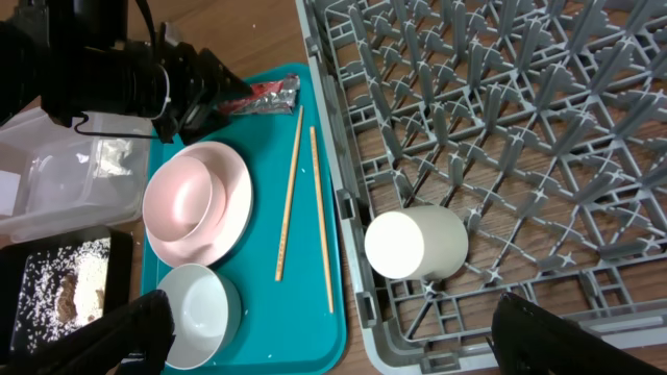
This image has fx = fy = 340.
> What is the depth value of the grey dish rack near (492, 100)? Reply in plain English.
I'd say 31.4 cm.
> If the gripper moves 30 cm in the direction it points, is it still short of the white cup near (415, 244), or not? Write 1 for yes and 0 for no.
0
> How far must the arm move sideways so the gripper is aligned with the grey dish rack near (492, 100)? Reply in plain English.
Best guess: 14.9 cm to the right.
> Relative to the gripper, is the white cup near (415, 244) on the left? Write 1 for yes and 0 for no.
0
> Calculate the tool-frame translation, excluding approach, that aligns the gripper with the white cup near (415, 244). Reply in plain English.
The gripper should go 6.7 cm to the right and 8.4 cm down.
